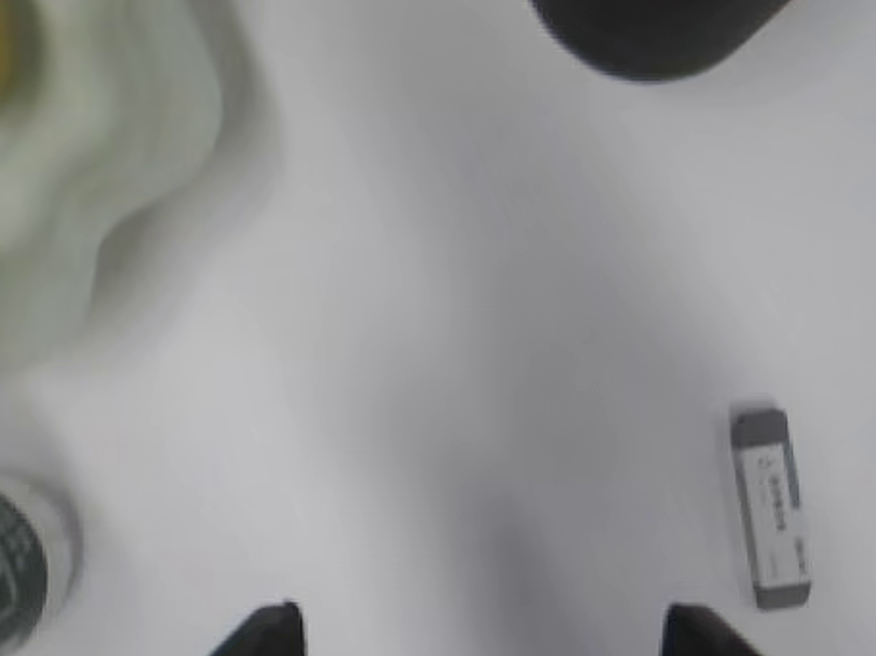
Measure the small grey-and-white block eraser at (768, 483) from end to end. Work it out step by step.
Physical span ~ 6.2 cm
Edge pixels: (757, 410), (787, 606)
Span in pixels = sqrt((787 - 757)**2 + (606 - 410)**2) = 198 px
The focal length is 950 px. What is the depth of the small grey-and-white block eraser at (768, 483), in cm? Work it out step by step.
Distance = focal length * physical span / span in pixels = 950 * 6.2 / 198 = 29.7 cm
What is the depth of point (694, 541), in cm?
30.0
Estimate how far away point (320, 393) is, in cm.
29.2
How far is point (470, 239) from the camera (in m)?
0.289
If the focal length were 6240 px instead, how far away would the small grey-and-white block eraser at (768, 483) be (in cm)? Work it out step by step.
Distance = focal length * physical span / span in pixels = 6240 * 6.2 / 198 = 195.4 cm
